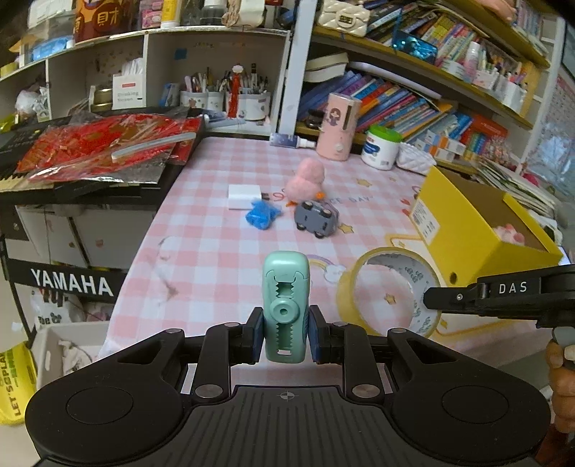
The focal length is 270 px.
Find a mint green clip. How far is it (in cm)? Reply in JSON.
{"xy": [286, 269], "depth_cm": 12.1}
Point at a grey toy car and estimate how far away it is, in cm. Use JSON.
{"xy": [316, 218], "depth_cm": 38.5}
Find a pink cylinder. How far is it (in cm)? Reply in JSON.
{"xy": [340, 120], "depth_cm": 58.3}
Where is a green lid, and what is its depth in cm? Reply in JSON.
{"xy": [376, 130], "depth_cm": 61.5}
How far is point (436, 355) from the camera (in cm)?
7.5
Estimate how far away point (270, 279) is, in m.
0.122
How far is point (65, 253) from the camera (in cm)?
92.3
